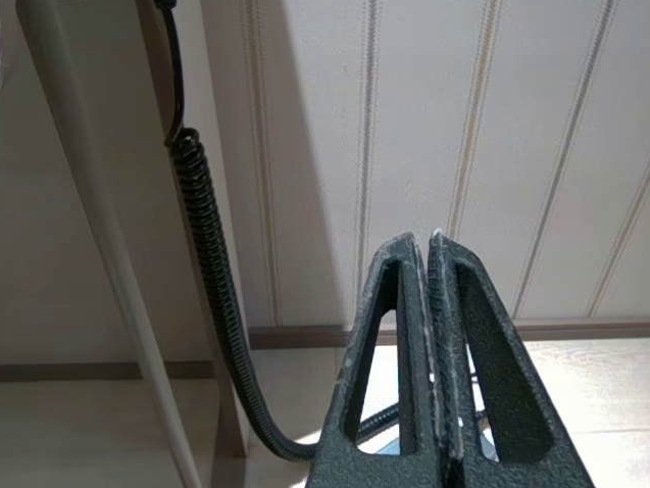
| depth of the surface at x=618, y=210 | 85 centimeters |
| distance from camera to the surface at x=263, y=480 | 91 centimeters |
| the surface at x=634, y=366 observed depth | 101 centimeters |
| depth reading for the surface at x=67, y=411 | 101 centimeters |
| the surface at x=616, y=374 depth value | 100 centimeters |
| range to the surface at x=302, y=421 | 98 centimeters |
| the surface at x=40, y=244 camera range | 86 centimeters |
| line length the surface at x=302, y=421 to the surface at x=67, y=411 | 35 centimeters |
